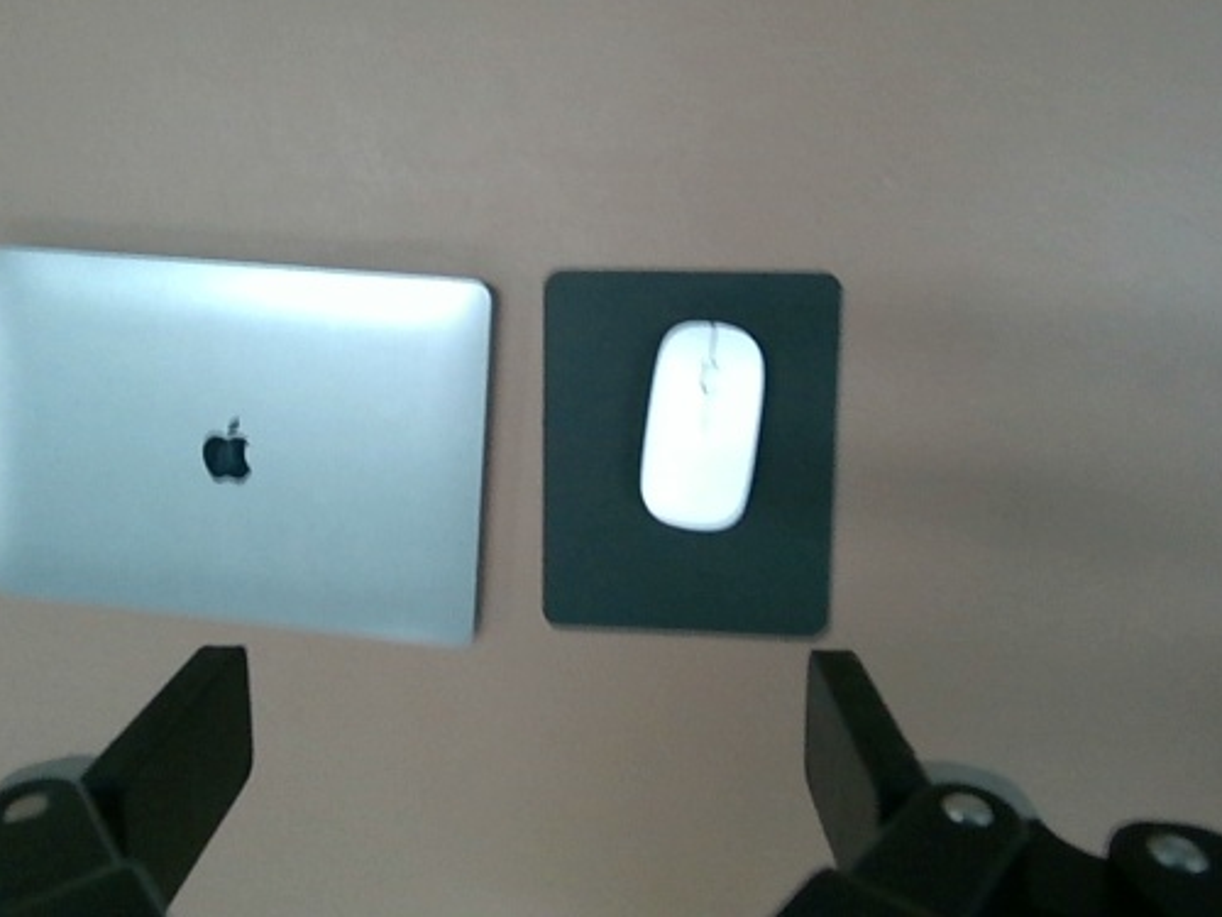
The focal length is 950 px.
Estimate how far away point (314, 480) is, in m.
0.548
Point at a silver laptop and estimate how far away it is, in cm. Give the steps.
Position in the image: (228, 441)
Opposite edges: (217, 618), (242, 264)
Size in the image = √((242 − 217)² + (618 − 264)²) = 355 px
Physical size ≈ 21.3 cm
Depth = focal length × physical size ÷ size in the image = 950 × 21.3 ÷ 355 = 57.0 cm
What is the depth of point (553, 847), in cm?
56.5
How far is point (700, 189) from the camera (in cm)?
51.9
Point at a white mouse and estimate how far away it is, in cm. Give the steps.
Position in the image: (707, 392)
Opposite edges: (688, 529), (717, 324)
Size in the image = √((717 − 688)² + (529 − 324)²) = 207 px
Physical size ≈ 11.6 cm
Depth = focal length × physical size ÷ size in the image = 950 × 11.6 ÷ 207 = 53.2 cm
